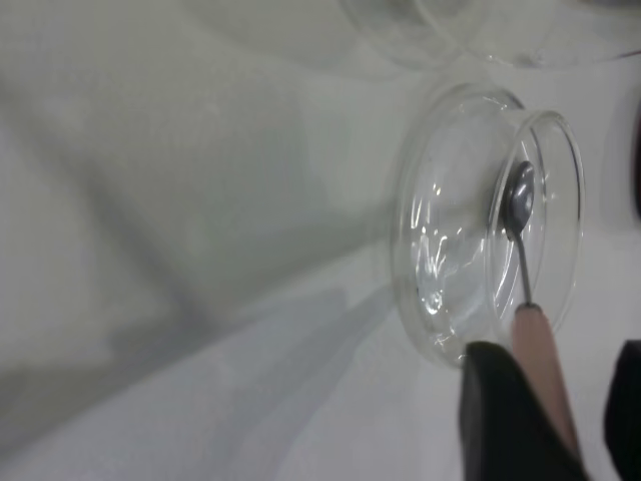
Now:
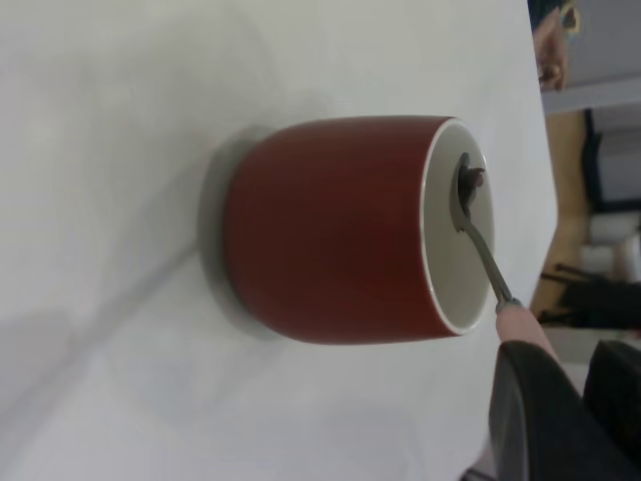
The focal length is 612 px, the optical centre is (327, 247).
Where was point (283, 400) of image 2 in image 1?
[626, 288]
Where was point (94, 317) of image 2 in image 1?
[591, 156]
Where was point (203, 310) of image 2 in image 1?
[616, 190]
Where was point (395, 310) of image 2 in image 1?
out of view
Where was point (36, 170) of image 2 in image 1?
[595, 51]
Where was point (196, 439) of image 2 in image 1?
[600, 274]
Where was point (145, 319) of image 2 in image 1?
[602, 174]
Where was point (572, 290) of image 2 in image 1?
out of view
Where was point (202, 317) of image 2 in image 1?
[615, 194]
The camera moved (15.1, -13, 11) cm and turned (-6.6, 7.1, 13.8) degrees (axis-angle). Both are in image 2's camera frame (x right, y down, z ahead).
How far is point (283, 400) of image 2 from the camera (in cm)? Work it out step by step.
In image 1: (626, 288)
Lens distortion: small
Without the rotation = (626, 288) rotated by (6.6, -7.1, -13.8) degrees = (532, 157)
Shift in x = 532 - 283 = 249 px
Pixels from centre = 532 - 327 = 205 px
Depth = (focal length * move right - pixels from centre * move ahead) / shift = (612 * 15.1 - 205 * 11) / 249 = (9241.2 - 2255) / 249 = 6986.2 / 249 = 28.1 cm
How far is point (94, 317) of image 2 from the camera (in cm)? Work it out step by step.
In image 1: (591, 156)
Lens distortion: small
Without the rotation = (591, 156) rotated by (6.6, -7.1, -13.8) degrees = (475, 37)
Shift in x = 475 - 94 = 381 px
Pixels from centre = 475 - 327 = 148 px
Depth = (focal length * move right - pixels from centre * move ahead) / shift = (612 * 15.1 - 148 * 11) / 381 = (9241.2 - 1628) / 381 = 7613.2 / 381 = 20.0 cm
